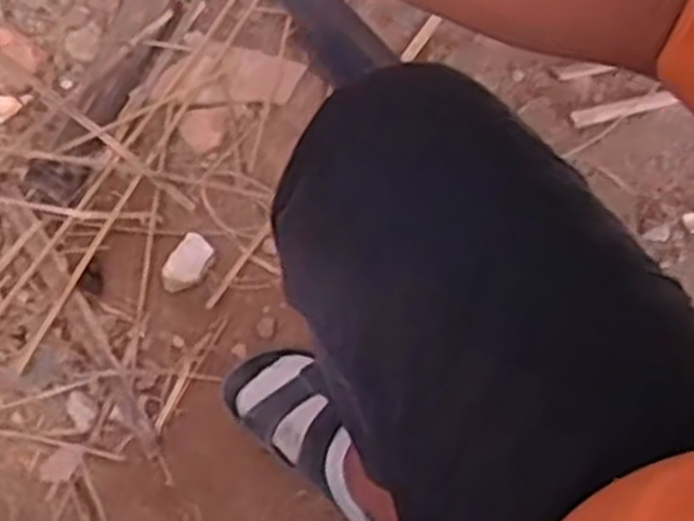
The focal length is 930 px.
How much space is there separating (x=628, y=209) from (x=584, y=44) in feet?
2.326

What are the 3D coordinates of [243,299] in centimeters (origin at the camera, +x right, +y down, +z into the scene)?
(-10.5, 3.9, 93.7)

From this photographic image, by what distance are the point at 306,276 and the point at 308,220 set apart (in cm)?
3.3

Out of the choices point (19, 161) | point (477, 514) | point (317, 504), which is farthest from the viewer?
point (19, 161)

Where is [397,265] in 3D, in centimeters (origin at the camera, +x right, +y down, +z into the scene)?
(2.9, 0.3, 53.3)

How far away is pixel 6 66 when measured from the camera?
0.997 metres

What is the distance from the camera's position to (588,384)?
21.28 inches

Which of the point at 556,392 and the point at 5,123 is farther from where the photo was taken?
the point at 5,123

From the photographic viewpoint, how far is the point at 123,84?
100.0 cm

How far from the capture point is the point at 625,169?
3.354ft

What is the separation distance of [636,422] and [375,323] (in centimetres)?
16.2

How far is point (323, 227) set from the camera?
536 mm

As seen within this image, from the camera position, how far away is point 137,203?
968 mm

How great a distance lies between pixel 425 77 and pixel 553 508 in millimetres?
260

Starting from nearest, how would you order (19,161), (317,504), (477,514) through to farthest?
(477,514) → (317,504) → (19,161)

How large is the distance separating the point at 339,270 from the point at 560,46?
0.685 ft

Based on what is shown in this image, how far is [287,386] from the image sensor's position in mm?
859

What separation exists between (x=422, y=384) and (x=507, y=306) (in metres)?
0.066

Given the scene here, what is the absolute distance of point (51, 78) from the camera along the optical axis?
39.81 inches

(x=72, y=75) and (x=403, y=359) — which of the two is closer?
(x=403, y=359)

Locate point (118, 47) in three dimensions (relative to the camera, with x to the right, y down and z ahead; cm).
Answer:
(-24.7, -23.1, 100.5)

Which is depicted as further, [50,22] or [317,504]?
[50,22]

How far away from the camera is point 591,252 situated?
537 millimetres
